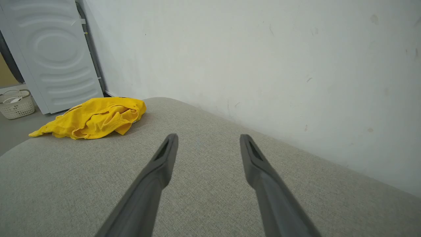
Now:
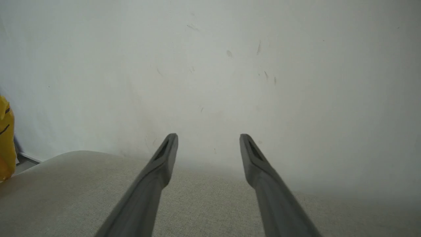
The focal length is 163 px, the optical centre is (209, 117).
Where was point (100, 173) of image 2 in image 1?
[196, 120]
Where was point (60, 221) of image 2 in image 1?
[178, 149]
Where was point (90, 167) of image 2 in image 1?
[185, 113]
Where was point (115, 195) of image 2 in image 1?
[218, 140]
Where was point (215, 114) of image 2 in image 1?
[323, 88]
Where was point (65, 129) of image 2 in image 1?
[151, 77]
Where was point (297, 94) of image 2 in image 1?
out of view
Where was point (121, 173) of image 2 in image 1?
[215, 124]
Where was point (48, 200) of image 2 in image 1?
[161, 130]
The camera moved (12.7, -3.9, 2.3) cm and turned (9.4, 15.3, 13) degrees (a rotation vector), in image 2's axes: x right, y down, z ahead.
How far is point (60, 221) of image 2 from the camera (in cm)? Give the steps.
Same point in image 1: (178, 149)
Lens distortion: too large to triangulate
Depth by eye ≈ 25.4 cm
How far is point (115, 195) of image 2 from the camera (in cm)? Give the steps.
Same point in image 1: (218, 140)
Lens distortion: small
Corrected for the turn = (218, 140) rotated by (-9.4, -15.3, -13) degrees = (182, 171)
Shift in x = 182 - 115 = 67 px
Pixels from centre = 182 - 209 = -27 px
Depth = (focal length × move right - pixels from centre × move ahead) / shift = (163 × 12.7 - (-27) × 2.3) / 67 = (2070.1 - (-62.1)) / 67 = 2132.2 / 67 = 31.8 cm
